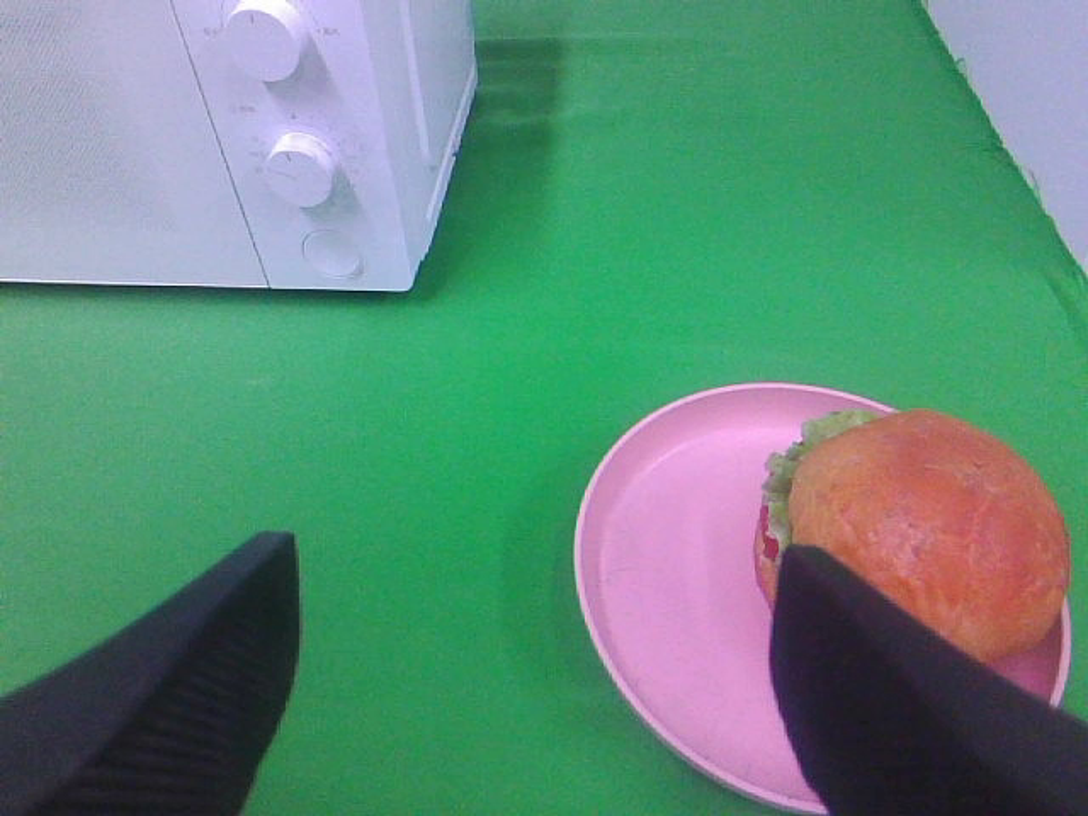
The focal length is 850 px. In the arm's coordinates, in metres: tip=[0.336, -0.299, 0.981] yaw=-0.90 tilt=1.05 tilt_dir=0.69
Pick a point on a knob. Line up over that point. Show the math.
Knob: pixel (266, 34)
Spot straight below the gripper: below the picture
Error right in the picture ≈ -0.131 m
Error up in the picture ≈ 0.337 m
Picture right, in the arm's axes = (cos(yaw), sin(yaw)) = (cos(-0.90), sin(-0.90)) = (0.622, -0.783)
Picture up, in the arm's axes = (-sin(yaw), cos(yaw)) = (0.783, 0.622)
Move = error right × picture right + error up × picture up = -0.131 × (0.622, -0.783) + 0.337 × (0.783, 0.622) = (0.182, 0.312) m
New position = tip + move = (0.336, -0.299) + (0.182, 0.312) = (0.518, 0.013) m
Length of the move = √(0.182² + 0.312²) = 0.361 m
Already lined up (within 0.02 m)? 0.361 ≥ 0.02, so no
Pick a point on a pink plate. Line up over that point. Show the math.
Pink plate: pixel (674, 611)
Spot straight below the gripper: below the picture
Error right in the picture ≈ 0.055 m
Error up in the picture ≈ 0.110 m
Picture right, in the arm's axes = (cos(yaw), sin(yaw)) = (cos(-0.90), sin(-0.90)) = (0.622, -0.783)
Picture up, in the arm's axes = (-sin(yaw), cos(yaw)) = (0.783, 0.622)
Move = error right × picture right + error up × picture up = 0.055 × (0.622, -0.783) + 0.110 × (0.783, 0.622) = (0.120, 0.025) m
New position = tip + move = (0.336, -0.299) + (0.120, 0.025) = (0.456, -0.274) m
Length of the move = √(0.120² + 0.025²) = 0.123 m
Already lined up (within 0.02 m)? 0.123 ≥ 0.02, so no
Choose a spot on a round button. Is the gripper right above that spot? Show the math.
Round button: pixel (330, 250)
Spot straight below the gripper: below the picture
Error right in the picture ≈ -0.131 m
Error up in the picture ≈ 0.337 m
Picture right, in the arm's axes = (cos(yaw), sin(yaw)) = (cos(-0.90), sin(-0.90)) = (0.622, -0.783)
Picture up, in the arm's axes = (-sin(yaw), cos(yaw)) = (0.783, 0.622)
Move = error right × picture right + error up × picture up = -0.131 × (0.622, -0.783) + 0.337 × (0.783, 0.622) = (0.182, 0.312) m
New position = tip + move = (0.336, -0.299) + (0.182, 0.312) = (0.518, 0.013) m
Length of the move = √(0.182² + 0.312²) = 0.361 m
Lined up (within 0.02 m)? 0.361 ≥ 0.02, so no
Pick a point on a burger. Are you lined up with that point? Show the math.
Burger: pixel (920, 500)
Spot straight below the gripper: below the picture
Error right in the picture ≈ 0.135 m
Error up in the picture ≈ 0.109 m
Picture right, in the arm's axes = (cos(yaw), sin(yaw)) = (cos(-0.90), sin(-0.90)) = (0.622, -0.783)
Picture up, in the arm's axes = (-sin(yaw), cos(yaw)) = (0.783, 0.622)
Move = error right × picture right + error up × picture up = 0.135 × (0.622, -0.783) + 0.109 × (0.783, 0.622) = (0.169, -0.038) m
New position = tip + move = (0.336, -0.299) + (0.169, -0.038) = (0.505, -0.337) m
Length of the move = √(0.169² + (-0.038)²) = 0.173 m
Lined up (within 0.02 m)? 0.173 ≥ 0.02, so no
